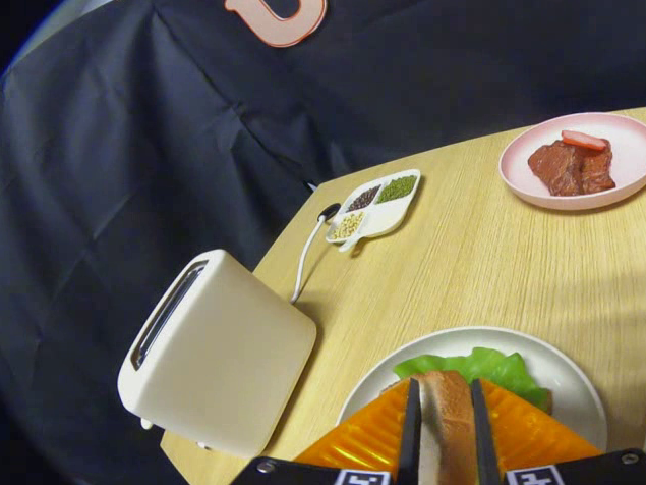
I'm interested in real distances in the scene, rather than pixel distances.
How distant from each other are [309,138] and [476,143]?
584mm

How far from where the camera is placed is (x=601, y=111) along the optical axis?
1.267ft

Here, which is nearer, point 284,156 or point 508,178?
point 508,178

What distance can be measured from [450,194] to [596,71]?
0.36 metres

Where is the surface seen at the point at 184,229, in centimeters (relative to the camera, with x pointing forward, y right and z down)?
(101.0, -45.4, -4.6)

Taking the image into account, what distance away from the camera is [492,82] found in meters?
0.49

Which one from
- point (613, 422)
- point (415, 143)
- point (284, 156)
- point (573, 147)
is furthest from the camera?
point (284, 156)

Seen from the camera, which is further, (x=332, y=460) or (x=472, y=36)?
(x=472, y=36)

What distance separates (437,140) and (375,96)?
18.8 cm

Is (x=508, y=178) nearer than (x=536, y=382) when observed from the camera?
No

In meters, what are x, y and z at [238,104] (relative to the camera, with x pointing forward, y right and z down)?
(0.986, -0.313, -0.495)

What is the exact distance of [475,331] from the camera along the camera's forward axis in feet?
0.73

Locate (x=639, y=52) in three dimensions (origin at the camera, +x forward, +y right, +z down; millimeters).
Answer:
(256, 442, -367)

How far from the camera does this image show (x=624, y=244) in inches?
7.95

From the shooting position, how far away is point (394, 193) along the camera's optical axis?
0.51m

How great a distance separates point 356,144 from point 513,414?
34.10 inches

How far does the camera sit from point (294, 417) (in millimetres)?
313

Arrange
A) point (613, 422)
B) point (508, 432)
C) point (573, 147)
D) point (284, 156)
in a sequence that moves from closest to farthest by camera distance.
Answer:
point (508, 432) < point (613, 422) < point (573, 147) < point (284, 156)

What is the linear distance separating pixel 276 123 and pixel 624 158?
3.062ft

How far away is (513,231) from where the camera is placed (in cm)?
30.8

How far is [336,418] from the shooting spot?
0.915ft

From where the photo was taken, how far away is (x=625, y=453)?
0.138ft

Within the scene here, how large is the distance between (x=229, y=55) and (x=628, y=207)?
1075 mm
